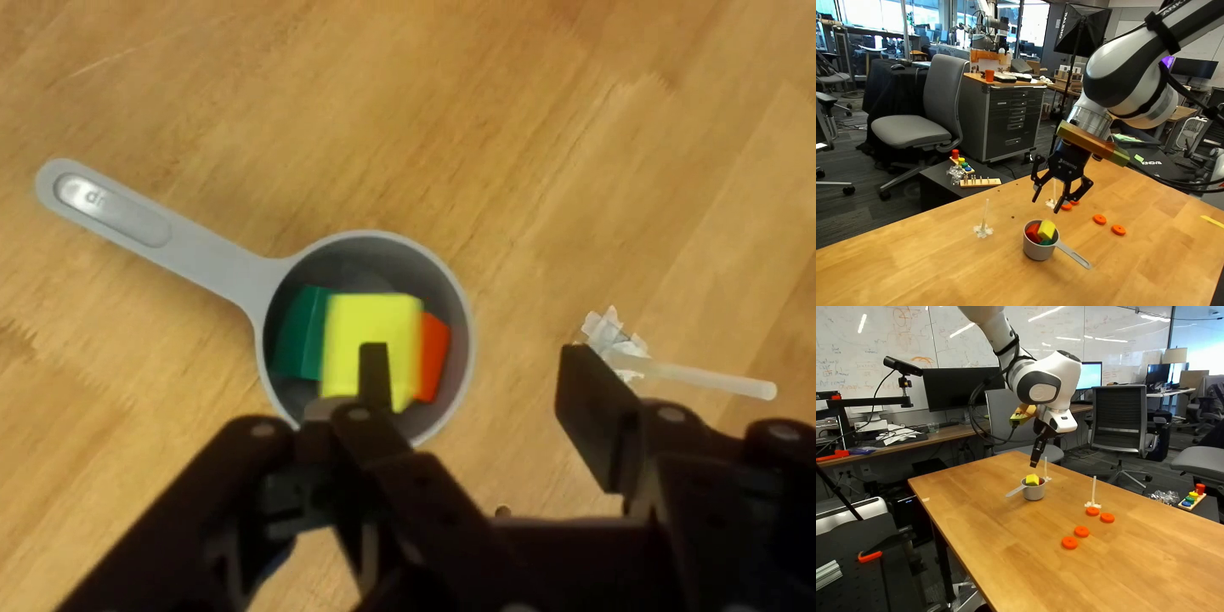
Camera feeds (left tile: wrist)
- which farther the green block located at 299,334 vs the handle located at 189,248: the green block
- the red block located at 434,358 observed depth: 10.0 in
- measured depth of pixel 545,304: 12.9 in
